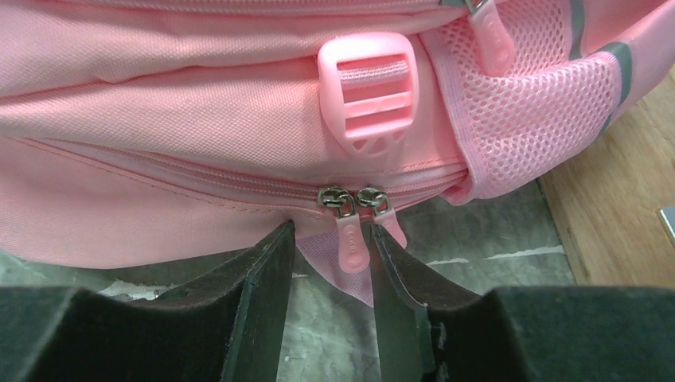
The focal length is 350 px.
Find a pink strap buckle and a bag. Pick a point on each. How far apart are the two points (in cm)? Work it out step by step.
Pink strap buckle: at (368, 93), depth ≈ 11.3 cm
Bag: at (209, 119), depth ≈ 10.8 cm
Difference across the image ≈ 5.1 cm
Depth difference = 11.3 - 10.8 = 0.5 cm
Total distance = √(difference across the image² + depth difference²) = √(5.1² + 0.5²) = 5.1 cm
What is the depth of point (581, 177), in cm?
22.8
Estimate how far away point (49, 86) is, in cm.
9.7
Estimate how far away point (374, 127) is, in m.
0.12
